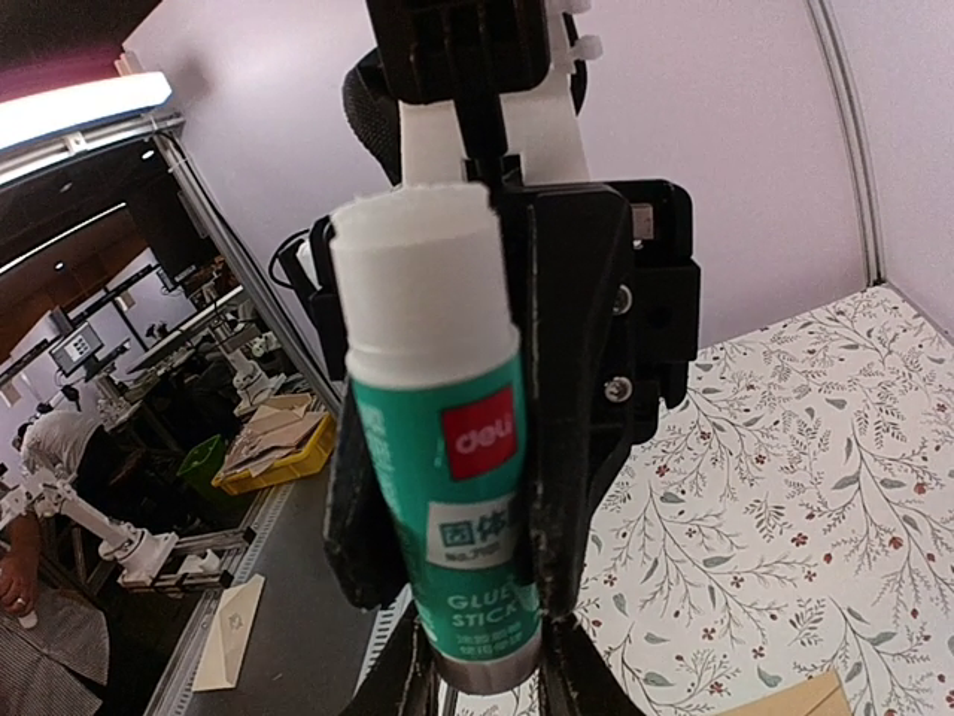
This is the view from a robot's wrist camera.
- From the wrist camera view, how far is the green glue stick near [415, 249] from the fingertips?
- 7.8 cm
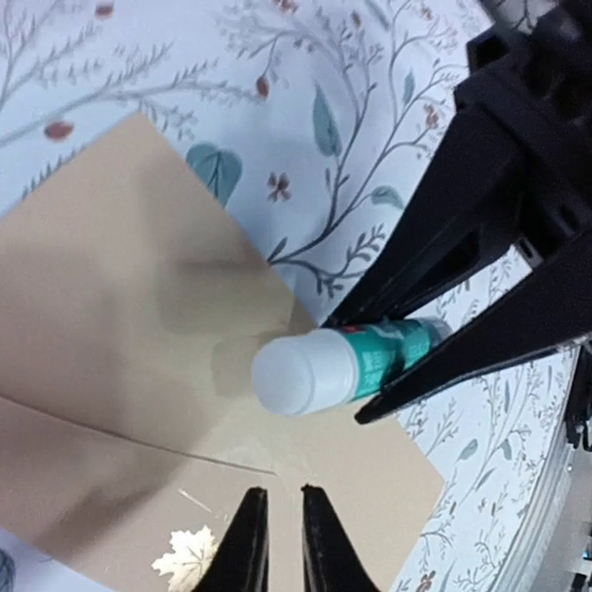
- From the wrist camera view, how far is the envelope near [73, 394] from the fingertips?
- 5.9 cm
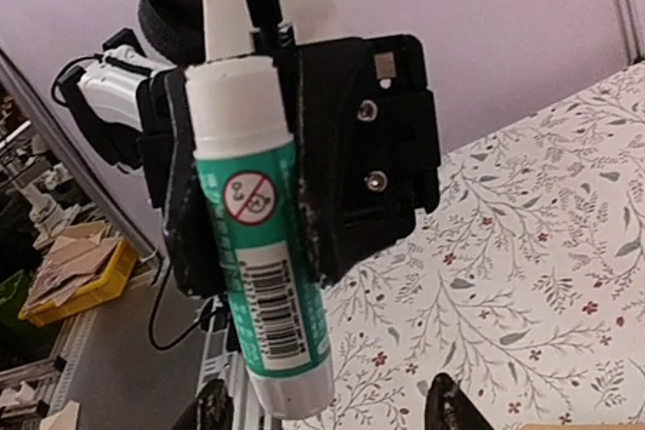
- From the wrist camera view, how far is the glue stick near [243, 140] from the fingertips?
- 5.6 cm
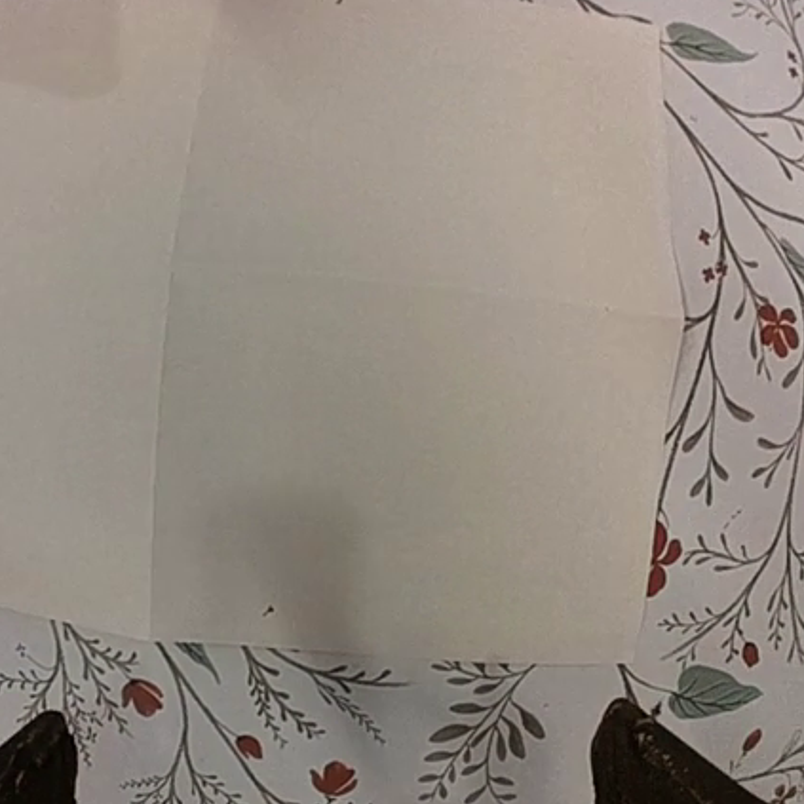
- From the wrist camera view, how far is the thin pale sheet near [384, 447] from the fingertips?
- 8.0 cm
